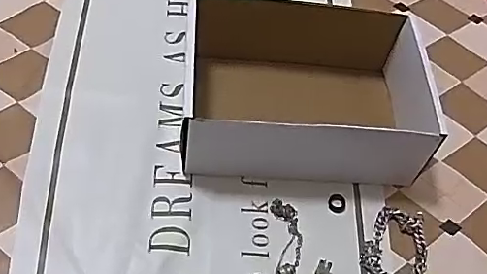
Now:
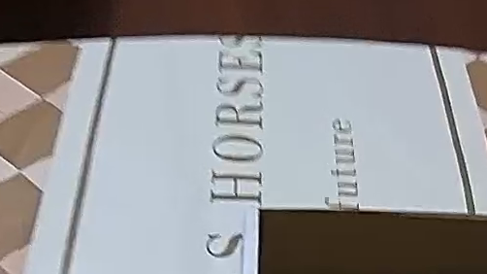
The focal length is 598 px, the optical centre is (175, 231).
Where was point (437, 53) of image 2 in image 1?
out of view
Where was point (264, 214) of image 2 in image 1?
out of view
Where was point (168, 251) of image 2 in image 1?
[141, 39]
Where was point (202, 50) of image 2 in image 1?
out of view
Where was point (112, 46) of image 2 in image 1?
out of view
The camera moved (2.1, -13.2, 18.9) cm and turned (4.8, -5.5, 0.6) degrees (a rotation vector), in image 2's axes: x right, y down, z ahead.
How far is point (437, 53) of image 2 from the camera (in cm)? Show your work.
Same point in image 1: out of view, so can't triangulate
Estimated depth ≈ 37.8 cm
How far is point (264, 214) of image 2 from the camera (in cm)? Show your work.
Same point in image 1: out of view, so can't triangulate
Estimated depth ≈ 24.4 cm
